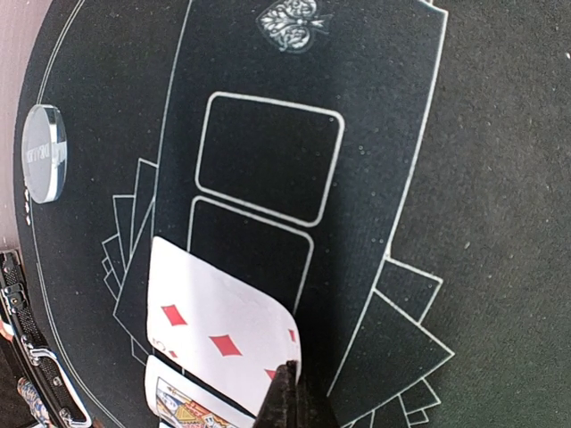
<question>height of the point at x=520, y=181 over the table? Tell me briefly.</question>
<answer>Its height is 0.0 centimetres.</answer>
